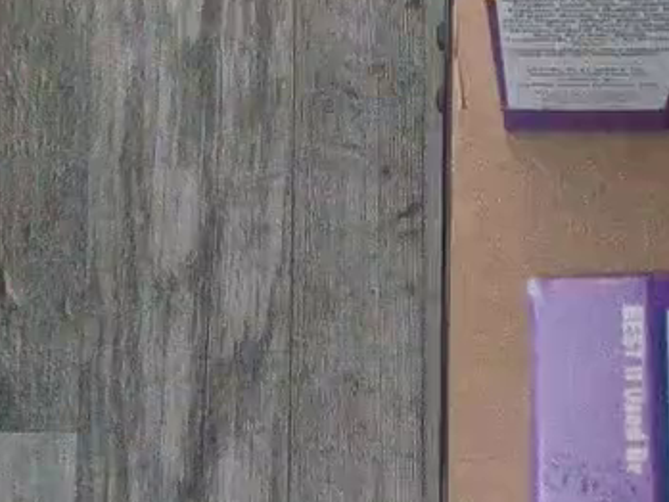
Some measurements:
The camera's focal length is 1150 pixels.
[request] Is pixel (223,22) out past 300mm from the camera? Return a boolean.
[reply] true
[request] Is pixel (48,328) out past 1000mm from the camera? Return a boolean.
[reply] false
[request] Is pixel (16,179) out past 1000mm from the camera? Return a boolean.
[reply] false
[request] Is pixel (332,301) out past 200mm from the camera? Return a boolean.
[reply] true
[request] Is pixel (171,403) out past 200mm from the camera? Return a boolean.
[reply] true
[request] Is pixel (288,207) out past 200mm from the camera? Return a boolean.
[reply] true
